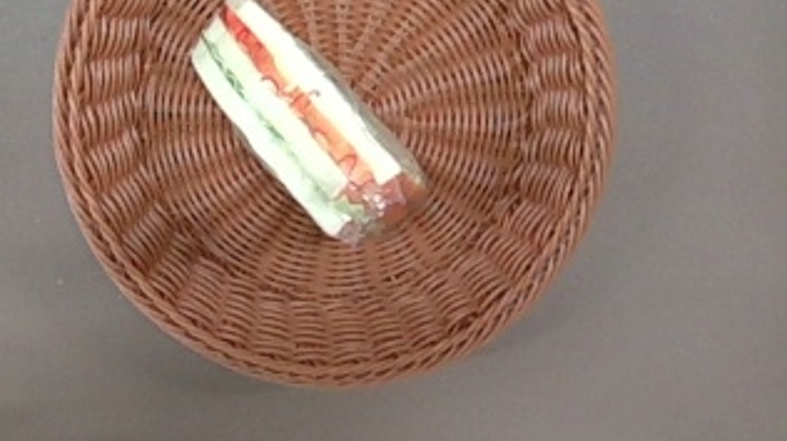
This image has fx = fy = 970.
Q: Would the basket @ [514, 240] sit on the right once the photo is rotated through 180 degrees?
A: No.
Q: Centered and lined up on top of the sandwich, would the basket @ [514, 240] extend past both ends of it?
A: Yes.
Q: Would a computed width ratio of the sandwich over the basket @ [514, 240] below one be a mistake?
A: No.
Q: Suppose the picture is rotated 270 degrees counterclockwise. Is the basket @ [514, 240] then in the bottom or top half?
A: Bottom.
